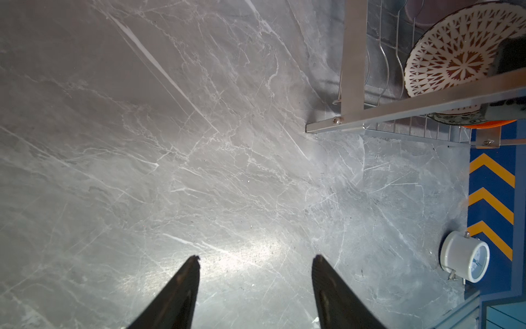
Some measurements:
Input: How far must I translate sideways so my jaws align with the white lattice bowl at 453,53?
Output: right: 27.3 cm
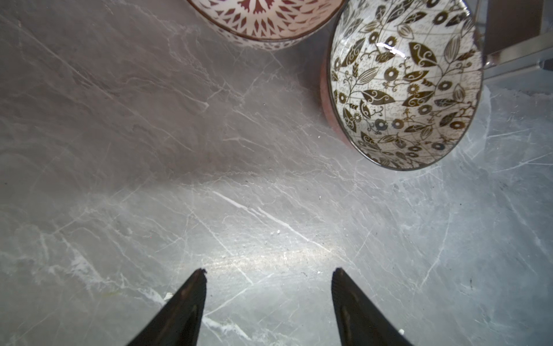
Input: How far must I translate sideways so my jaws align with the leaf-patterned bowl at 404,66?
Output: right: 11.5 cm
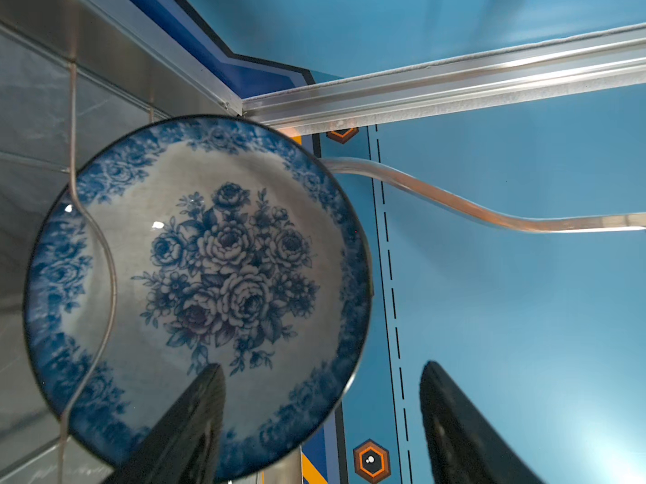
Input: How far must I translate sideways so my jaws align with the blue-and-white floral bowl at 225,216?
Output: left: 4.9 cm
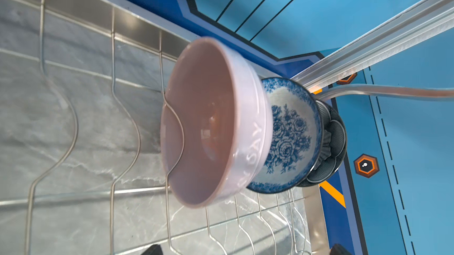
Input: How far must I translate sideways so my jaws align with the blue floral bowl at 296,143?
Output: right: 5.9 cm
